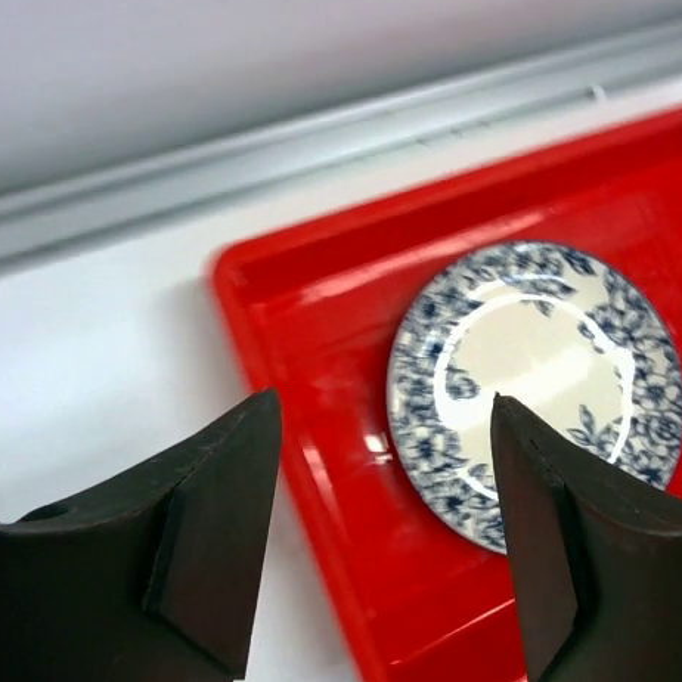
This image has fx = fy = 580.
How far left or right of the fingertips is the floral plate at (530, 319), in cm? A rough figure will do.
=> Right: 9 centimeters
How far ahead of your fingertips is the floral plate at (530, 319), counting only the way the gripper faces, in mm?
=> 189 millimeters
